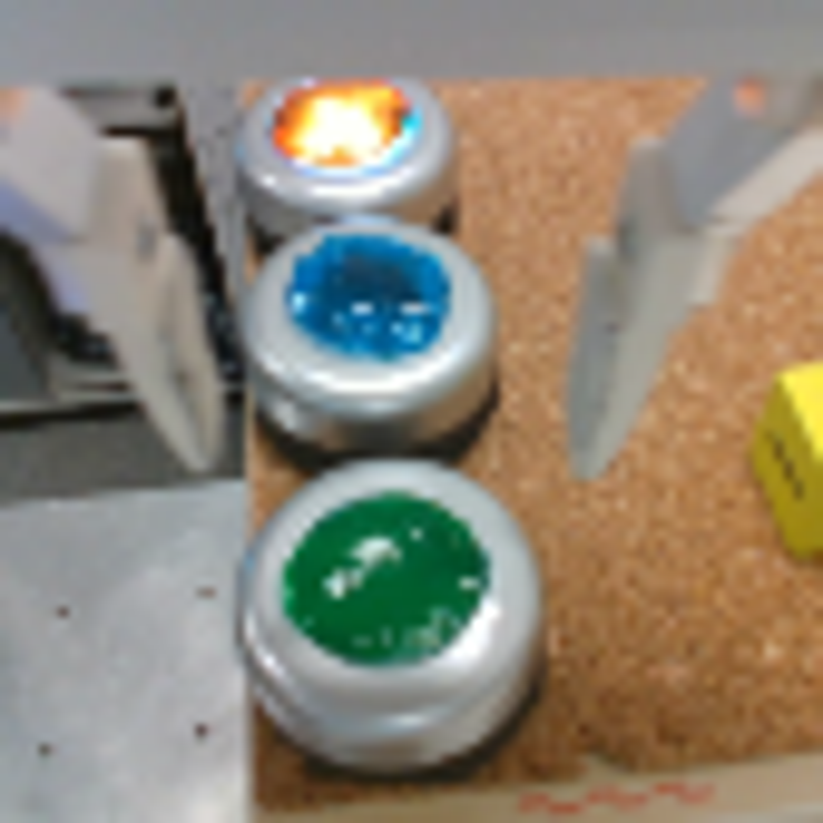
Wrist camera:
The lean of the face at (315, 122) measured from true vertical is 77°.
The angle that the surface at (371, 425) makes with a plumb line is 9°.
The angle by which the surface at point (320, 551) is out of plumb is 73°.
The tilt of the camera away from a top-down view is 37°.
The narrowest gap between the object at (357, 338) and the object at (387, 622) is 0.014m.
